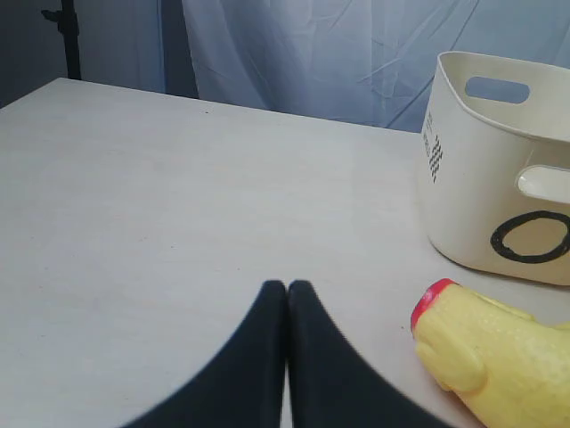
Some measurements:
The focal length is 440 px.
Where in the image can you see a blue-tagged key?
No blue-tagged key in view.
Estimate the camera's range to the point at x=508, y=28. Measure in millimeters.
747 mm.
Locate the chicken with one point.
x=490, y=349
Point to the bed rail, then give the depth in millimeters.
Not found.
